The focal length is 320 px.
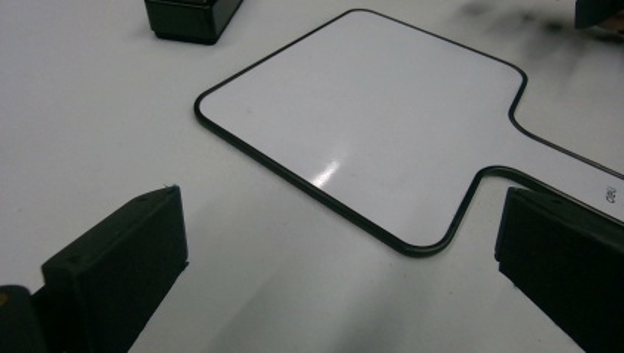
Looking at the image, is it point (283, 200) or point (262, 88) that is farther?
point (262, 88)

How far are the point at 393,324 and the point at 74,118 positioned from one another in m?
0.20

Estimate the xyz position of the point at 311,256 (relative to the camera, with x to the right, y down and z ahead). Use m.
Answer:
(0.000, 0.035, 0.139)

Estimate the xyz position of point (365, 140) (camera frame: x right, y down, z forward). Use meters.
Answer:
(0.031, -0.021, 0.186)

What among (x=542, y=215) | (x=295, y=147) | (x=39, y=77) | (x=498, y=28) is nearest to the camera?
(x=542, y=215)

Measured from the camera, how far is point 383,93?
21.7 centimetres

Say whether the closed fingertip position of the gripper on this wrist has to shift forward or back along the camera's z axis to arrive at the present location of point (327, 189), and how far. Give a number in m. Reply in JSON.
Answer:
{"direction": "forward", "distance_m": 0.047}

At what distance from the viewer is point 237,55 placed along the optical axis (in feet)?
0.78

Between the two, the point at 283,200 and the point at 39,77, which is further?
the point at 39,77

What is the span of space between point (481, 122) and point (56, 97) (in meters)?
0.27

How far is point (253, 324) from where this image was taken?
120 millimetres

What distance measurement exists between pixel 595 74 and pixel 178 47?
0.34 meters

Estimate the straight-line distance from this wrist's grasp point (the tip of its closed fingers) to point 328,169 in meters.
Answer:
0.06

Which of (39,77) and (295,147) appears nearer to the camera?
(295,147)

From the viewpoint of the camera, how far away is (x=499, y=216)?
160 mm

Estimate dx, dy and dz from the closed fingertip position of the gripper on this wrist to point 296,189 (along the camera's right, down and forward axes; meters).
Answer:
(-0.017, -0.001, 0.048)

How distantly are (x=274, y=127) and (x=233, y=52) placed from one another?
0.09 m

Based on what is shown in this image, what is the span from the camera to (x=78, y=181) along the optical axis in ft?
0.51

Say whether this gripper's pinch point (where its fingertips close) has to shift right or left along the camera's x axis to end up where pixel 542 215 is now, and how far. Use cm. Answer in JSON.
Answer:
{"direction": "right", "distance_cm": 4.3}

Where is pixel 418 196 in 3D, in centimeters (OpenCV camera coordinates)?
(5.4, 1.0, 16.2)

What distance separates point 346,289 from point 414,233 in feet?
0.14

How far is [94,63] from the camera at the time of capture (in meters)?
0.22

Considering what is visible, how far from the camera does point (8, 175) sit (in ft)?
0.50

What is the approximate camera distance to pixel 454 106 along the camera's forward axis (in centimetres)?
21.4

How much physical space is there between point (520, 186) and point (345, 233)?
0.341ft

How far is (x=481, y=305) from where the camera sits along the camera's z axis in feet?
0.43

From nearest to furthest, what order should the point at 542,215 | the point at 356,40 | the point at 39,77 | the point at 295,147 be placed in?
the point at 542,215 → the point at 295,147 → the point at 39,77 → the point at 356,40
